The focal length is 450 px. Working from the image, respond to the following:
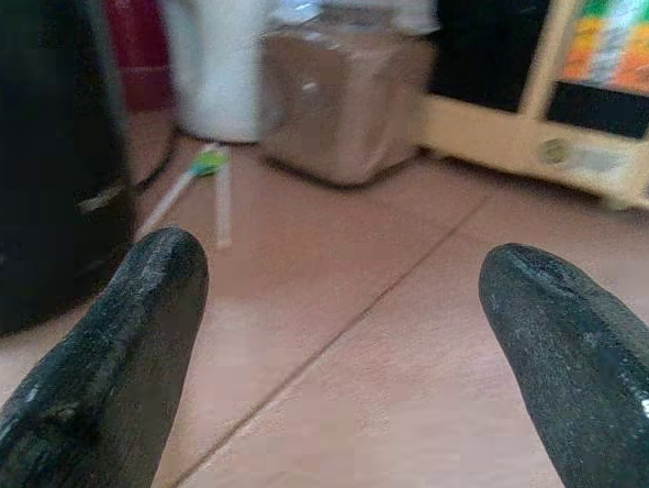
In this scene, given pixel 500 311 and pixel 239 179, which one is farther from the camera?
pixel 239 179

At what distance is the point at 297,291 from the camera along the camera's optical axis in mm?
244

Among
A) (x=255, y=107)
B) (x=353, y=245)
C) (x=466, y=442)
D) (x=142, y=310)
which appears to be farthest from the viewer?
(x=255, y=107)

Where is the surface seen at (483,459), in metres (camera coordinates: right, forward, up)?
(0.061, 0.171, -0.083)

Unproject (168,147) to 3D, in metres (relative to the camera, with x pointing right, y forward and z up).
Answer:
(-0.135, 0.383, 0.083)

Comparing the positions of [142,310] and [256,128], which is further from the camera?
[256,128]

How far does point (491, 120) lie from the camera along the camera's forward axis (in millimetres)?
353

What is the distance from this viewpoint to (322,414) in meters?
0.183

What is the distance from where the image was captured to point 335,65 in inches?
11.66

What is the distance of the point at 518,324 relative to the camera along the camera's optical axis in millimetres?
83

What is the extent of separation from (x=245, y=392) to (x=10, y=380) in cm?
9.9

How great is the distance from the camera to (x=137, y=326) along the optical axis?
6.7 centimetres

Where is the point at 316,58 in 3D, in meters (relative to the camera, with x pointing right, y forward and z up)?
(-0.005, 0.302, 0.126)

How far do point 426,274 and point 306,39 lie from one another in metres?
0.177

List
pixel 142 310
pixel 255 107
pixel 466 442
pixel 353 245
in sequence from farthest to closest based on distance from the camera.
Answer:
pixel 255 107, pixel 353 245, pixel 466 442, pixel 142 310

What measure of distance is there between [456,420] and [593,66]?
0.858ft

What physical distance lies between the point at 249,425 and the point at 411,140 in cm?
26.6

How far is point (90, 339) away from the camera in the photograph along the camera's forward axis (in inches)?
2.54

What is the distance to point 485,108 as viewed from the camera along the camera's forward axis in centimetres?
35.1

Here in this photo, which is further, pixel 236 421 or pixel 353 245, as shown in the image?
pixel 353 245

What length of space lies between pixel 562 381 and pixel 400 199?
0.281 metres

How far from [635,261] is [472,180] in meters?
0.134

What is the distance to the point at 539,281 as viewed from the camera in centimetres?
8.0
